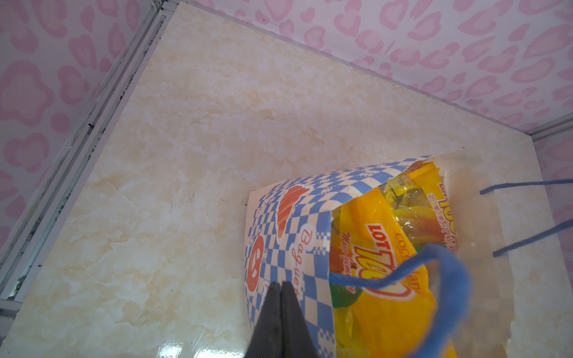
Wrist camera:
camera-to-point at [117, 18] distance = 0.428 m
farther from lens, the point at [166, 328] or the point at [421, 138] = The point at [421, 138]
sensor-to-point at [234, 334] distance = 0.317 m
distance from camera to the point at [139, 167] = 0.357 m
the point at [217, 279] z-depth = 0.334 m
the point at [90, 264] distance to camera = 0.302 m
the point at [217, 279] to the point at [117, 18] straight line = 0.545 m
